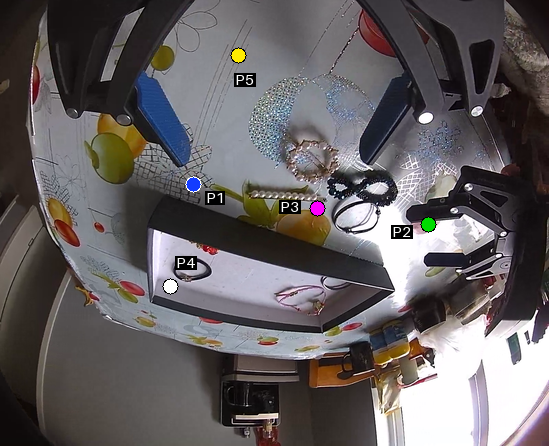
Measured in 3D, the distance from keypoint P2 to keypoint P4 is 36.3 cm.
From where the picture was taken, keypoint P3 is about 19.4 cm away.
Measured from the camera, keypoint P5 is 10.2 cm away.
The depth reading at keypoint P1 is 17.0 cm.
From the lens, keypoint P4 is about 27.1 cm away.
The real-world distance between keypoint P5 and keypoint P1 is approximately 11.1 cm.
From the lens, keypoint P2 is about 21.7 cm away.
